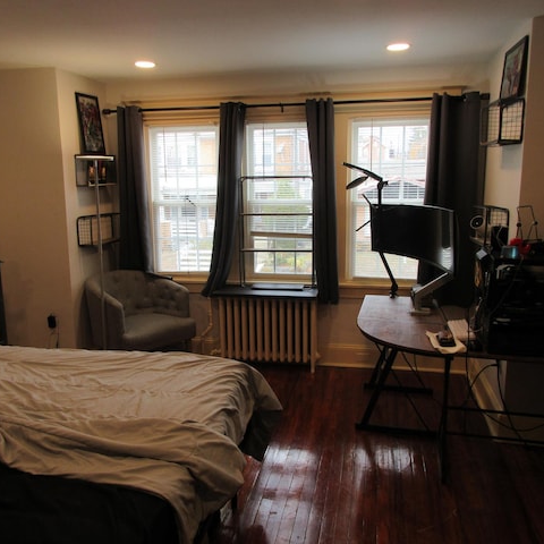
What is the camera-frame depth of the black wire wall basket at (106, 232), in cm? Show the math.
Opposite edges: (76, 229), (118, 229)
Actual span parallel to the image plane ≈ 34.1 cm
Apparent span = 118 − 76 = 42 px
Focal length ≈ 510 px
Depth = focal length × actual span ÷ apparent span = 510 × 34.1 ÷ 42 = 414.1 cm
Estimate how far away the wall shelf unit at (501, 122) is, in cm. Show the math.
Opposite edges: (503, 101), (503, 145)
Actual span parallel to the image plane ≈ 24.8 cm
Apparent span = 145 − 101 = 44 px
Depth = focal length × actual span ÷ apparent span = 510 × 24.8 ÷ 44 = 287.5 cm
